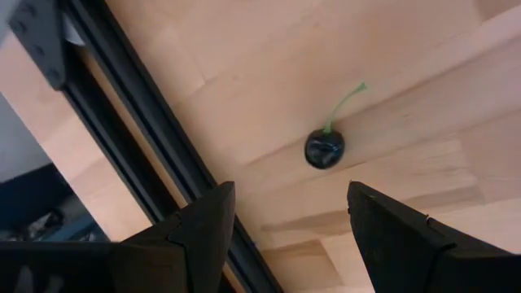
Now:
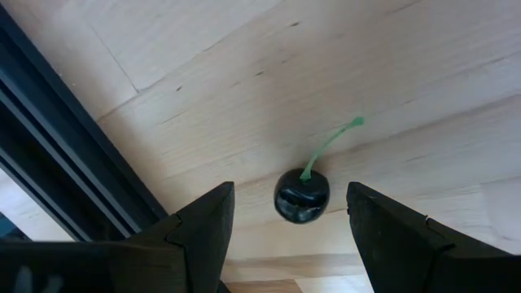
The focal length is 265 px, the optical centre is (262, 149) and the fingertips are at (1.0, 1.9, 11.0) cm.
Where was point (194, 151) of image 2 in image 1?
[243, 126]
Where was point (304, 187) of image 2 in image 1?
[326, 138]
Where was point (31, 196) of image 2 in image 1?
[124, 181]
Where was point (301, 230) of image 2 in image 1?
[325, 187]
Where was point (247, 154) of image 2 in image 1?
[281, 124]
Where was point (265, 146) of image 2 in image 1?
[295, 117]
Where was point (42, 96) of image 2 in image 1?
[141, 89]
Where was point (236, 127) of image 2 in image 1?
[274, 103]
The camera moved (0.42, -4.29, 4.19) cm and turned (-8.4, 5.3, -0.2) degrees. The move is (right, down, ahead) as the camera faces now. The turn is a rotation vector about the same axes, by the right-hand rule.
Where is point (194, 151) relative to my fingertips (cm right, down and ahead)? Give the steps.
In image 1: (243, 126)
Lens distortion: small
Corrected for the turn = (243, 126) rotated by (8.4, -5.3, 0.2) degrees = (217, 85)
Shift in y = 85 - 151 = -66 px
Pixels from centre = 85 - 149 = -64 px
Depth = (focal length * move down - pixels from centre * move ahead) / shift = (265 * (-4.29) - (-64) * 4.19) / (-66) = (-1136.85 - (-268.16)) / (-66) = -868.69 / (-66) = 13.2 cm
Right of the camera = (x - centre x) * depth / focal length = (194 - 262) * 13.2 / 265 = -3.4 cm
Down from the camera = (y - centre y) * depth / focal length = (151 - 149) * 13.2 / 265 = 0.1 cm
Offset = (right, down, depth) - fingertips = (-3.4, 0.1, 13.2) - (1.0, 1.9, 11.0) = (-4.4, -1.8, 2.2) cm
Between the fingers? no
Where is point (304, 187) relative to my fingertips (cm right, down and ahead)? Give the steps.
In image 1: (326, 138)
Lens distortion: small
Corrected for the turn = (326, 138) rotated by (8.4, -5.3, 0.2) degrees = (301, 99)
Shift in y = 99 - 187 = -88 px
Pixels from centre = 99 - 149 = -50 px
Depth = (focal length * move down - pixels from centre * move ahead) / shift = (265 * (-4.29) - (-50) * 4.19) / (-88) = (-1136.85 - (-209.5)) / (-88) = -927.35 / (-88) = 10.5 cm
Right of the camera = (x - centre x) * depth / focal length = (304 - 262) * 10.5 / 265 = 1.7 cm
Down from the camera = (y - centre y) * depth / focal length = (187 - 149) * 10.5 / 265 = 1.5 cm
Offset = (right, down, depth) - fingertips = (1.7, 1.5, 10.5) - (1.0, 1.9, 11.0) = (0.7, -0.4, -0.5) cm
Between the fingers? yes
